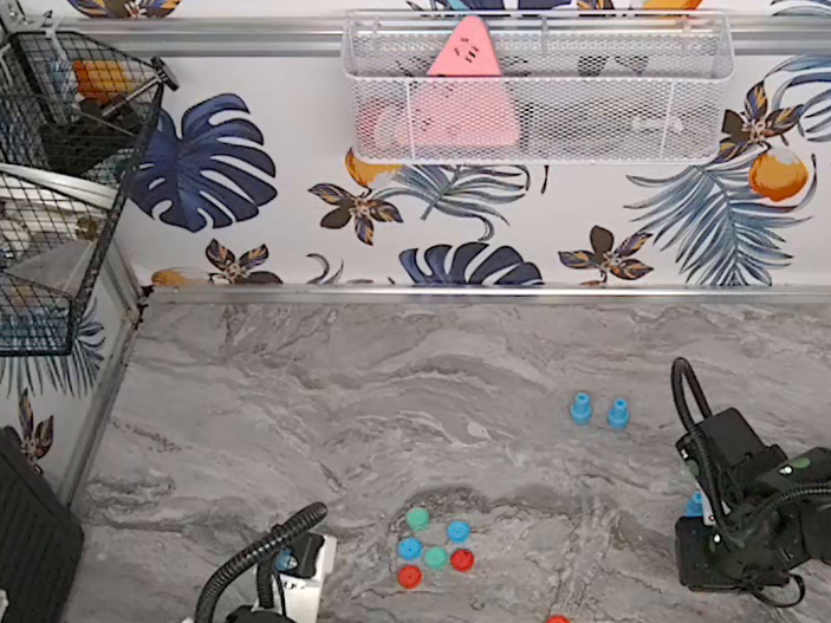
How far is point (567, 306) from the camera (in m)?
1.235
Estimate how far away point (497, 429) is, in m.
1.096
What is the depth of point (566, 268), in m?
1.265
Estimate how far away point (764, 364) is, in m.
1.173
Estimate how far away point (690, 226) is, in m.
1.197
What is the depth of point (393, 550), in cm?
99.4
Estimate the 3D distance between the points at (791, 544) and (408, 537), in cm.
47.6
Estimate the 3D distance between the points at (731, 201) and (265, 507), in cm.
70.6
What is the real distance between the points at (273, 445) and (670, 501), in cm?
48.7
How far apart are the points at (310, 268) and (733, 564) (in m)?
0.754
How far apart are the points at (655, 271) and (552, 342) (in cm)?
19.7
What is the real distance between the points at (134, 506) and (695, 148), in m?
0.751
